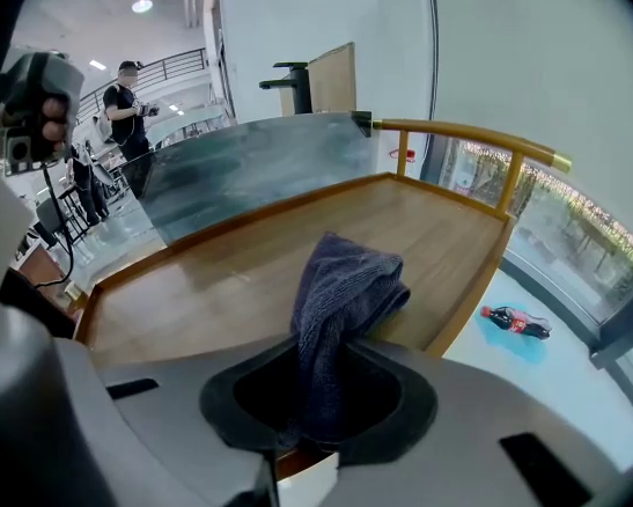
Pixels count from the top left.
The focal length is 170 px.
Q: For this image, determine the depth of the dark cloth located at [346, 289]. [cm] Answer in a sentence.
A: The camera is 10.0 cm from the dark cloth located at [346, 289].
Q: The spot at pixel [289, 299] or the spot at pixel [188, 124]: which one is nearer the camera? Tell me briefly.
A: The spot at pixel [289, 299] is nearer.
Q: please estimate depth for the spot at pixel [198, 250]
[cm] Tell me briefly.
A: Looks like 23.1 cm.
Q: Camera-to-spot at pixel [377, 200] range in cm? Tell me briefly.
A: 29.2 cm, roughly.
